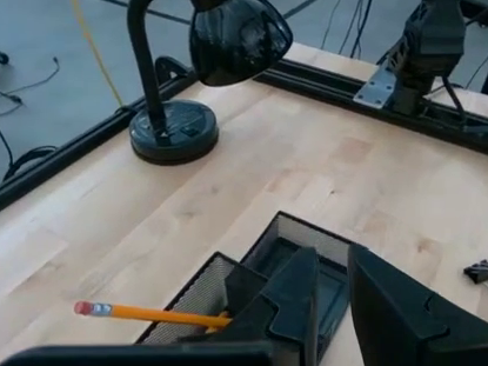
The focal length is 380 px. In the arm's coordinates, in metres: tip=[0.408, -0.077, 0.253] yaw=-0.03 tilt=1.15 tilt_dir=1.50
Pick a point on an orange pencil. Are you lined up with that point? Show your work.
Orange pencil: pixel (85, 307)
Going straight down, the gripper lands: below the image
Gap right in the image: about -0.117 m
Gap up in the image: about 0.042 m
Image right, in the arm's axes = (cos(yaw), sin(yaw)) = (cos(-0.03), sin(-0.03)) = (1.000, -0.030)
Image up, in the arm's axes = (-sin(yaw), cos(yaw)) = (0.030, 1.000)
Move = gap right * image right + gap up * image up = -0.117 * (1.000, -0.030) + 0.042 * (0.030, 1.000) = (-0.116, 0.046) m
Target = tip + move = (0.408, -0.077) + (-0.116, 0.046) = (0.292, -0.031) m
Distance to move = sqrt((-0.116)^2 + 0.046^2) = 0.125 m
Lined up (within 0.02 m)? 0.125 >= 0.02, so no
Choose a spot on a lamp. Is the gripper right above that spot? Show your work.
Lamp: pixel (239, 33)
Going straight down, the gripper lands: below the image
Gap right in the image: about -0.065 m
Gap up in the image: about 0.359 m
Image right, in the arm's axes = (cos(yaw), sin(yaw)) = (cos(-0.03), sin(-0.03)) = (1.000, -0.030)
Image up, in the arm's axes = (-sin(yaw), cos(yaw)) = (0.030, 1.000)
Move = gap right * image right + gap up * image up = -0.065 * (1.000, -0.030) + 0.359 * (0.030, 1.000) = (-0.054, 0.361) m
Target = tip + move = (0.408, -0.077) + (-0.054, 0.361) = (0.354, 0.284) m
Distance to move = sqrt((-0.054)^2 + 0.361^2) = 0.365 m
Lined up (within 0.02 m)? 0.365 >= 0.02, so no
